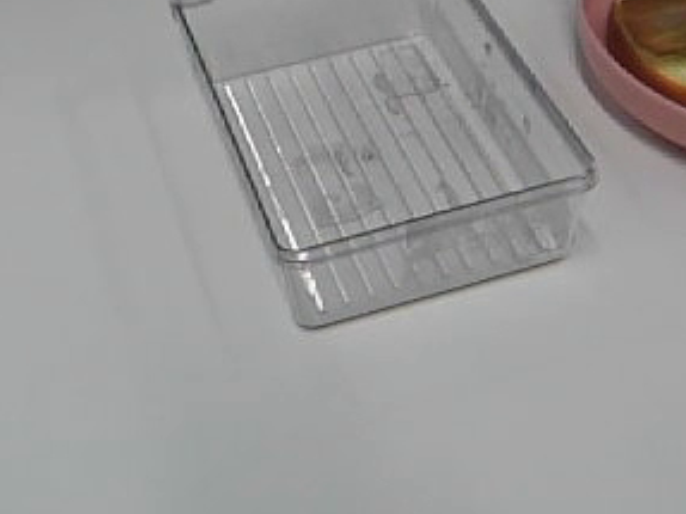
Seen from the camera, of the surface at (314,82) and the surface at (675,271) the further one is the surface at (314,82).
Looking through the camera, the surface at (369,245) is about 0.451 m away.
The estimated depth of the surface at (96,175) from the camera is 0.548 m.
